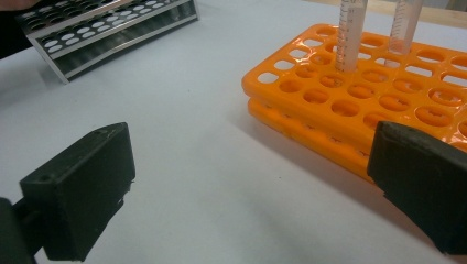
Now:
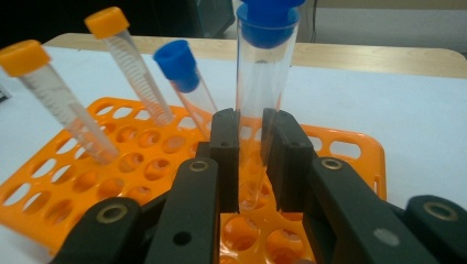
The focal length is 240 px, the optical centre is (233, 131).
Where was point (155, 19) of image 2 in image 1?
out of view
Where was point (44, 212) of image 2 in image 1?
[302, 94]
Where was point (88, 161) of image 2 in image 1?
[328, 67]
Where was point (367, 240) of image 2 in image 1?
on the gripper
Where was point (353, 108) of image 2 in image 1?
out of view
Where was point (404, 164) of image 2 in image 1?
out of view
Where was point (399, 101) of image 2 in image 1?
out of view
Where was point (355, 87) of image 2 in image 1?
out of view
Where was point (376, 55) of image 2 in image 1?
out of view
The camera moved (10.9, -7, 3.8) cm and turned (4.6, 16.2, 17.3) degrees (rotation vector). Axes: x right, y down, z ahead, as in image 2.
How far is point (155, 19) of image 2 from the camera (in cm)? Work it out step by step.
Same point in image 1: out of view, so can't triangulate
Depth by eye: about 131.6 cm
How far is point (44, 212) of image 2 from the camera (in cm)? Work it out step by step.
Same point in image 1: (302, 94)
Lens distortion: small
With the camera's turn undone = (302, 94) rotated by (-4.6, -16.2, -17.3) degrees = (222, 106)
Shift in x = 222 - 44 = 178 px
Pixels from centre = 222 - 233 = -11 px
Depth = (focal length * move right - pixels from centre * move ahead) / shift = (240 * 10.9 - (-11) * 3.8) / 178 = (2616 - (-41.8)) / 178 = 2657.8 / 178 = 14.9 cm
